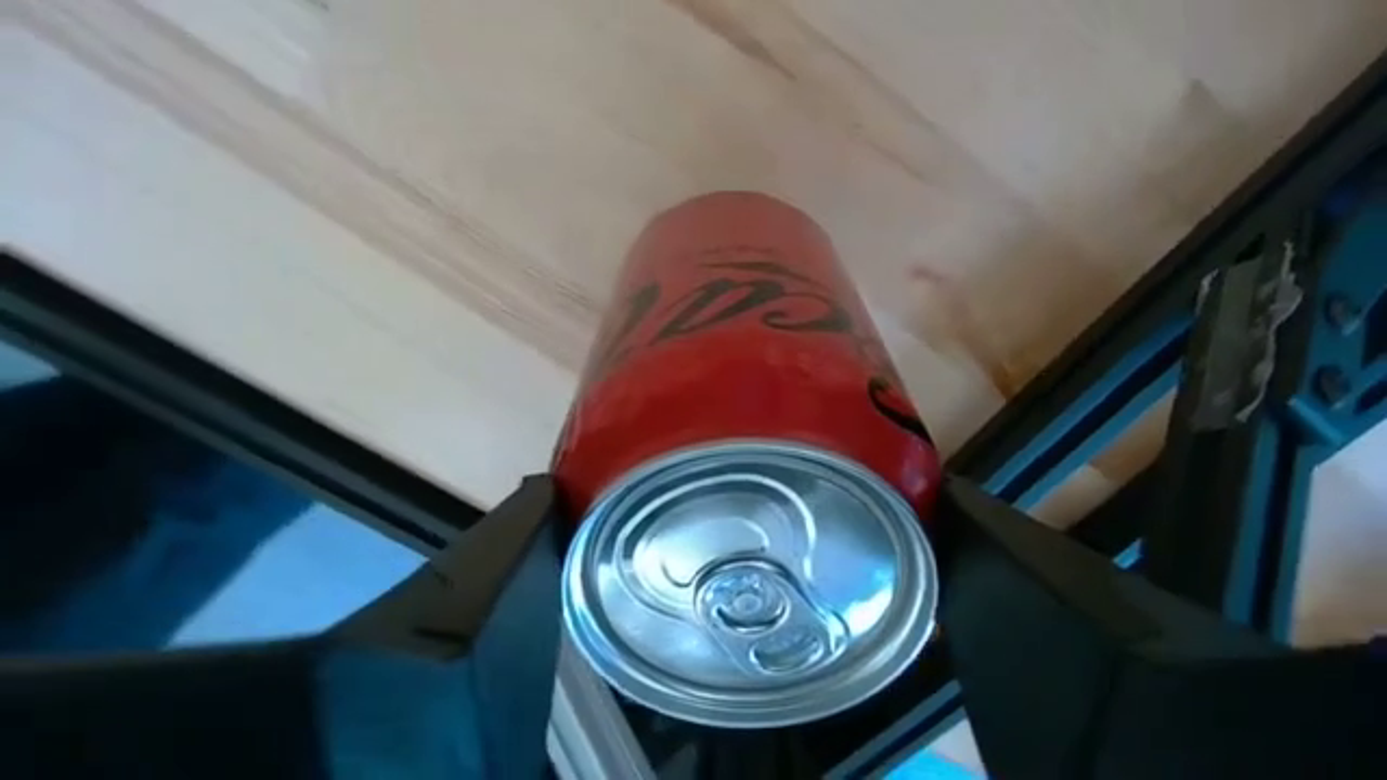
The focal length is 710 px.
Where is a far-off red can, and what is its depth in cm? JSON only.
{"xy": [748, 458], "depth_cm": 8.8}
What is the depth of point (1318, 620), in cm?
24.0
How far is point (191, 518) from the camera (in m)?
0.250
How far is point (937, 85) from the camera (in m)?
0.177
